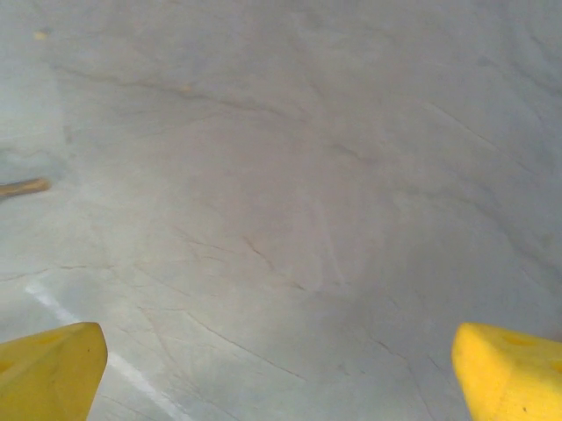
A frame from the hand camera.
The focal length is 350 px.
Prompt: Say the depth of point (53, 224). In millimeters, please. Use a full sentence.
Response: From where the picture was taken, point (53, 224) is about 180 mm away.

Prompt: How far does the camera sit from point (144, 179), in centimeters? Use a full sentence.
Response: The camera sees point (144, 179) at a depth of 19.0 cm.

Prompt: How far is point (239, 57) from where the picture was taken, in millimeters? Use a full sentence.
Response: The camera is separated from point (239, 57) by 200 mm.

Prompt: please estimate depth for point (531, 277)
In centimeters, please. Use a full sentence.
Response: Relative to the camera, point (531, 277) sits at a depth of 25.7 cm.

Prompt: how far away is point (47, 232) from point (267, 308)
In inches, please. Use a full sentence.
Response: Between point (267, 308) and point (47, 232), the distance is 5.0 in.

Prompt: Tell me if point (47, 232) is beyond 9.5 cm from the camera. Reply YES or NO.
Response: YES.

